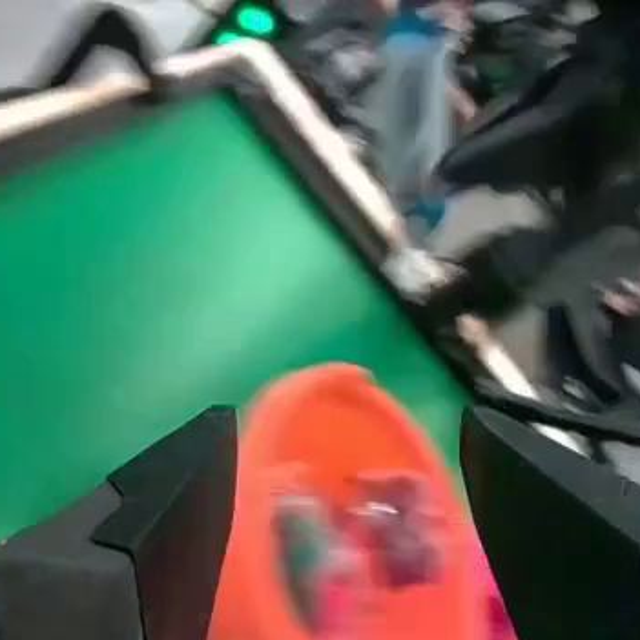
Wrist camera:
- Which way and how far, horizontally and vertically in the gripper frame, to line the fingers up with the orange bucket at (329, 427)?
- 4 millimetres to the right; 109 millimetres down
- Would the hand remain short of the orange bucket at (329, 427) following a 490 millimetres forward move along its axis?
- No
